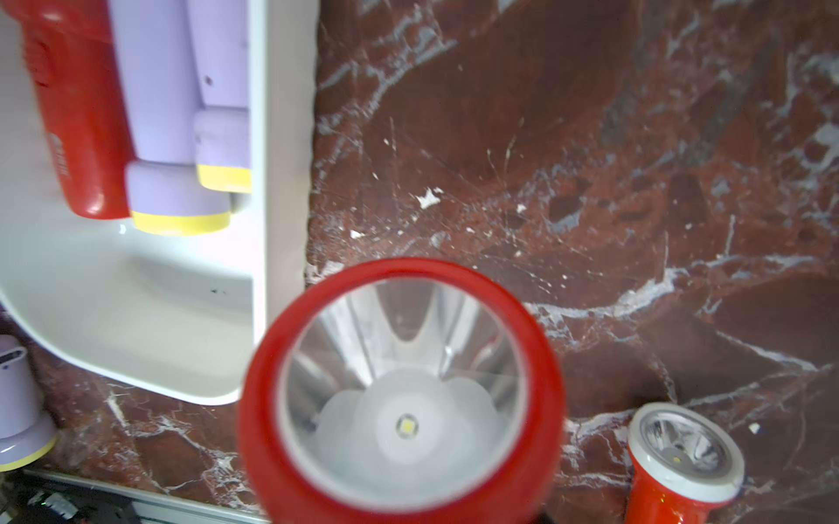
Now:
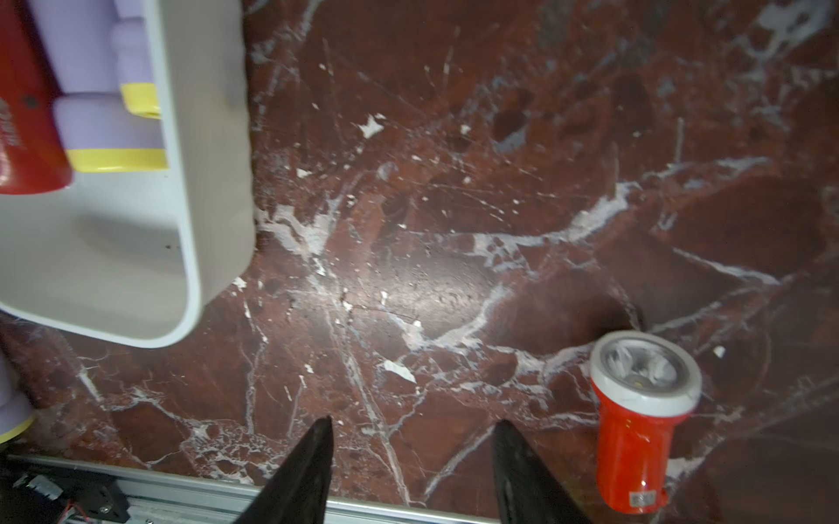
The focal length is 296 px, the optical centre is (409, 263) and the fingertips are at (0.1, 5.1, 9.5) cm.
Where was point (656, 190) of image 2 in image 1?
[704, 277]
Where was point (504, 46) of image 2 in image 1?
[567, 139]
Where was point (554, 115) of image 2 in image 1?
[610, 202]
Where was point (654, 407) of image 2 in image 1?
[696, 491]
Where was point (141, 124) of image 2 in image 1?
[208, 195]
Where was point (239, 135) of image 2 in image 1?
[303, 203]
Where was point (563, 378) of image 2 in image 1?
[596, 441]
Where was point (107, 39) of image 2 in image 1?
[190, 123]
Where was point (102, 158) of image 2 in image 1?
[159, 223]
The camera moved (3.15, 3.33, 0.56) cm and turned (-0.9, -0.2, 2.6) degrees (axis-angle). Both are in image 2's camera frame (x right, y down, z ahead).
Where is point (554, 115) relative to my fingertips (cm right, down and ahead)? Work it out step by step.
In image 1: (610, 202)
Lens distortion: small
With the camera's turn undone = (610, 202) rotated by (0.9, 0.2, -2.6) degrees = (609, 188)
Disparity in y = 188 - 115 = 73 px
Pixels from centre = 188 - 263 = -75 px
Depth = (focal length * move down - pixels from centre * move ahead) / disparity = (296 * 3.33 - (-75) * 0.56) / 73 = (985.68 - (-42)) / 73 = 1027.68 / 73 = 14.1 cm
Right of the camera ≈ 7.0 cm
Down from the camera ≈ -6.6 cm
From the fingertips = (right, down, depth) - fingertips = (7.0, -6.6, 14.1) - (0.1, 5.1, 9.5) = (6.9, -11.7, 4.6) cm
Between the fingers? no
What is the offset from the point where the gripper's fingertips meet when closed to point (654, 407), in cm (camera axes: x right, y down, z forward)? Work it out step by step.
In image 1: (696, 491)
Lens distortion: small, but non-square pixels can throw off triangulation
Depth by eye ≈ 14.7 cm
Right of the camera ≈ 12.3 cm
Down from the camera ≈ 6.7 cm
From the fingertips = (right, down, depth) - fingertips = (12.3, 6.7, 14.7) - (0.1, 5.1, 9.5) = (12.2, 1.6, 5.2) cm
Between the fingers? no
